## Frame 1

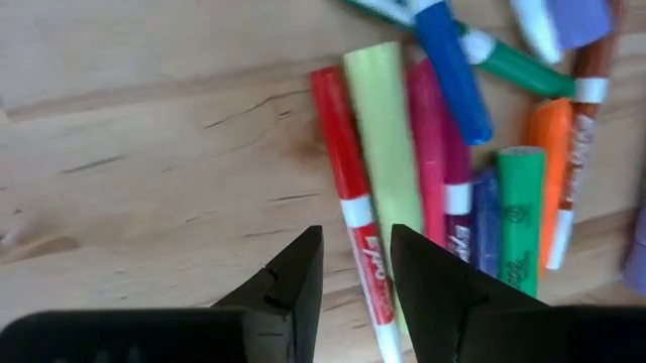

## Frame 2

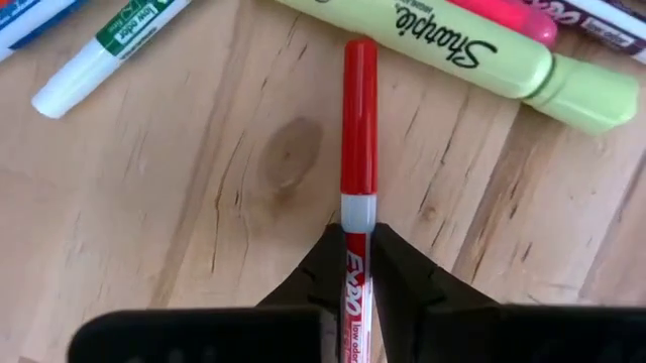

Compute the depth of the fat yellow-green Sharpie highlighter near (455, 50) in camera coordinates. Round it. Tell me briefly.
0.09 metres or so.
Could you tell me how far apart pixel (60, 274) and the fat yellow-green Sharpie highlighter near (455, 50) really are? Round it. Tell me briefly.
Straight line: 0.15 metres.
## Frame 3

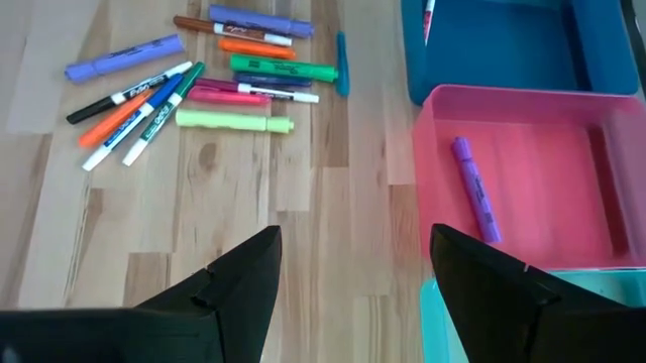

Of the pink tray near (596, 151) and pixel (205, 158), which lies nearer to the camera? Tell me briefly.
Pixel (205, 158), by the look of it.
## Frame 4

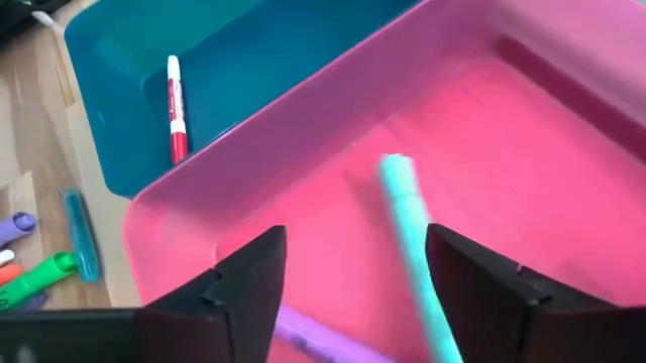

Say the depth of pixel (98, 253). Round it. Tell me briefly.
Depth: 0.24 metres.
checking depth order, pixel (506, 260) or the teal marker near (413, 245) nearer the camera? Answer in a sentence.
The closer one is pixel (506, 260).
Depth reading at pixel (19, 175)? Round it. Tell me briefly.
0.29 metres from the camera.
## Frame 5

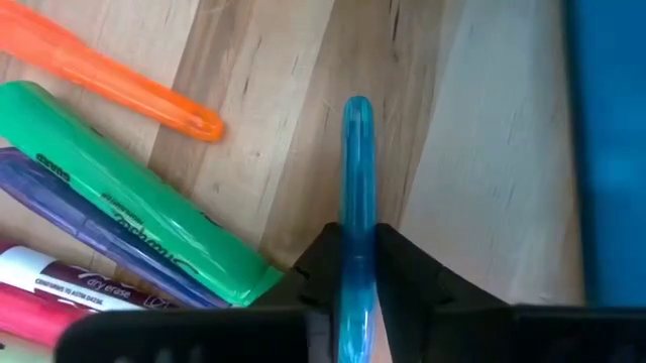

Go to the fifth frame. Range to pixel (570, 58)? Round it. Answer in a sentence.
The depth is 0.09 metres.
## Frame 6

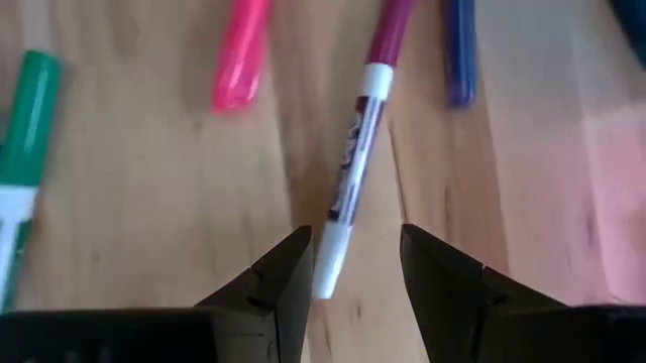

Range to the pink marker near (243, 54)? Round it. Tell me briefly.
0.12 metres, roughly.
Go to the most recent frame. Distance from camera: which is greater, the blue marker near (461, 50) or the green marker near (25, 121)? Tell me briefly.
The blue marker, by depth.
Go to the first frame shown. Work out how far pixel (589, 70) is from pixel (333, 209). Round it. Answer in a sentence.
I'd say 0.12 metres.
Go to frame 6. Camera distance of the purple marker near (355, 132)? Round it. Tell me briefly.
Somewhere near 0.13 metres.
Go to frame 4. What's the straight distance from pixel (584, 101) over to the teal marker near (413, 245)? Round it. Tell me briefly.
Straight line: 0.13 metres.
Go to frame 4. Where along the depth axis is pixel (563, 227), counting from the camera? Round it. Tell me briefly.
Close to 0.17 metres.
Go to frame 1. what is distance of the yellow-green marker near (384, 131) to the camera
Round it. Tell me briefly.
Estimated at 0.11 metres.
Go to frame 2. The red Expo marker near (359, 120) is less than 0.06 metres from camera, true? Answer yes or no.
no
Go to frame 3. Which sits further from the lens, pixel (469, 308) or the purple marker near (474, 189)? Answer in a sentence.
The purple marker near (474, 189) is the more distant one.
